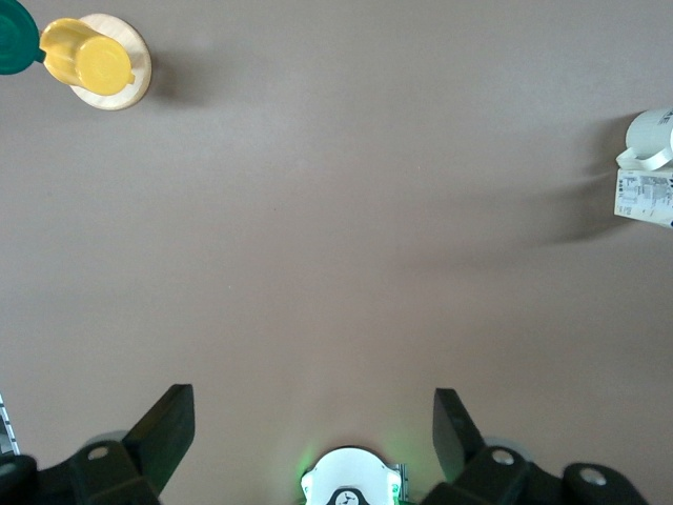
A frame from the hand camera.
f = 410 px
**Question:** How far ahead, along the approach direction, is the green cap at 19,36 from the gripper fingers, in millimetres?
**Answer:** 229 millimetres

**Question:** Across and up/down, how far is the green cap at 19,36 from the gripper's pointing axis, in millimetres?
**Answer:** left by 283 millimetres; up by 245 millimetres

